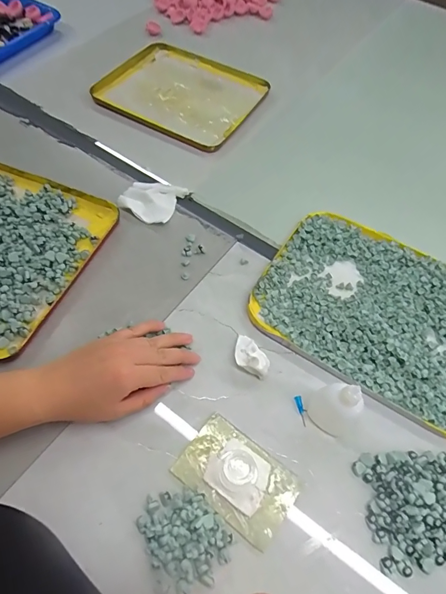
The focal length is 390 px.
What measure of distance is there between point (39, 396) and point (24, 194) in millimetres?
317

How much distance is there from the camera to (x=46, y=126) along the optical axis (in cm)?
63.7

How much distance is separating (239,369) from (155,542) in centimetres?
17.4

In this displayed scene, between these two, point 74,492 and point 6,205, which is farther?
point 6,205

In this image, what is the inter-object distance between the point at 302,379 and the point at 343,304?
0.103 metres

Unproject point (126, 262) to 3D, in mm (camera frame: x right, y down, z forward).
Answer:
(-123, -44, 496)

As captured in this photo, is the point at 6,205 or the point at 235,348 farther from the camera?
the point at 6,205

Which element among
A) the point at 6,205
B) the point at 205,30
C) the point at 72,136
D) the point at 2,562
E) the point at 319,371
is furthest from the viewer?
the point at 205,30

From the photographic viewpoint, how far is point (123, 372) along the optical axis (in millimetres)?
359

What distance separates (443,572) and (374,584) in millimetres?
62

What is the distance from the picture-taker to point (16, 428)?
0.349m

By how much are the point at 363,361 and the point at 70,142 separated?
0.542 metres

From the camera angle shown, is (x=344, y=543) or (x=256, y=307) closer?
(x=344, y=543)

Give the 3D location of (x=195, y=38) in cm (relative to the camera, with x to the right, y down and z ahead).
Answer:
(-5.6, -52.4, 79.1)

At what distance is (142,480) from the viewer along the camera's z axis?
36.5cm

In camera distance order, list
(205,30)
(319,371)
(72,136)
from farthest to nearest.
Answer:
(205,30) → (72,136) → (319,371)

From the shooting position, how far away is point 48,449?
1.223ft

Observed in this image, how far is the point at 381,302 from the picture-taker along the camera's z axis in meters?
0.457

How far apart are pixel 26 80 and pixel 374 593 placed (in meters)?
0.897

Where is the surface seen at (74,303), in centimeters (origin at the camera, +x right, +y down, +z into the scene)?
(-17.4, 0.8, 45.7)

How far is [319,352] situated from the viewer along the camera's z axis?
423 mm

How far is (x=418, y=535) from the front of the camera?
339mm

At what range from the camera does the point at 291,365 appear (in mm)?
429
